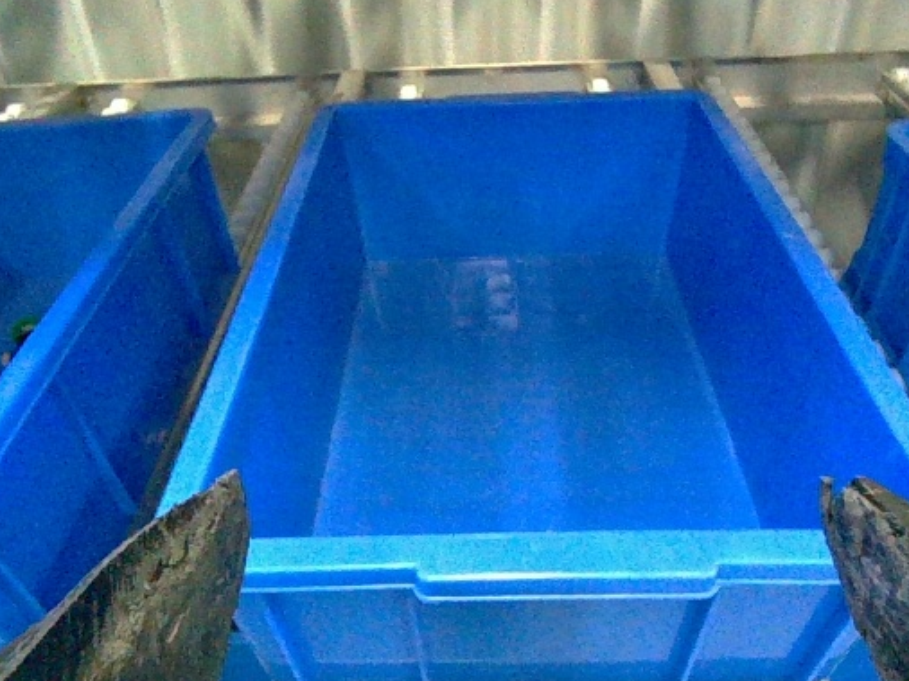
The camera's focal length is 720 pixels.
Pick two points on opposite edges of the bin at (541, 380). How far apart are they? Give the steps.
Physical size: about 35.3 cm
Opposite edges: (202, 402), (902, 391)
Size in pixels = sqrt((902 - 202)^2 + (402 - 391)^2) = 700 px
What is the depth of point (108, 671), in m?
0.070
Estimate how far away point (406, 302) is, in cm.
72.5
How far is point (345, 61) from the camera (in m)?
1.171
